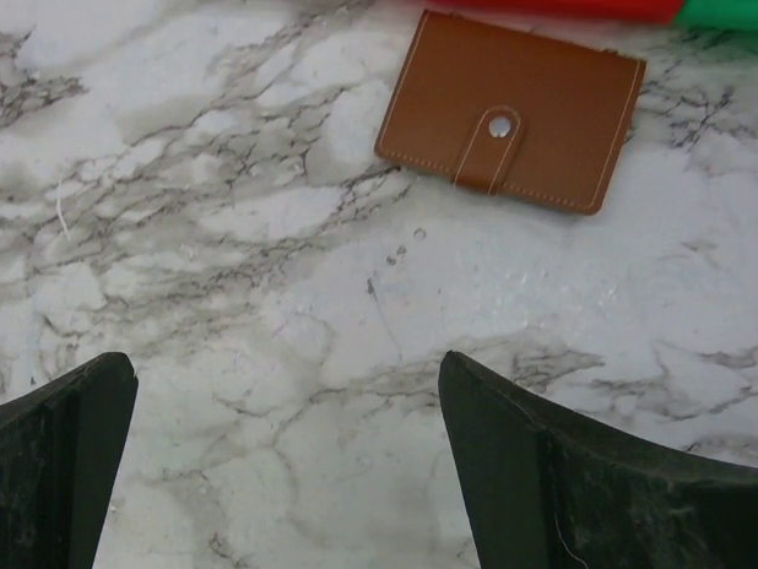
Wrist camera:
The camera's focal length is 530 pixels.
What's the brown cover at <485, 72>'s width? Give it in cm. Approx. 10.3 centimetres
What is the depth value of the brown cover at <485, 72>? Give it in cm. Approx. 24.7 centimetres
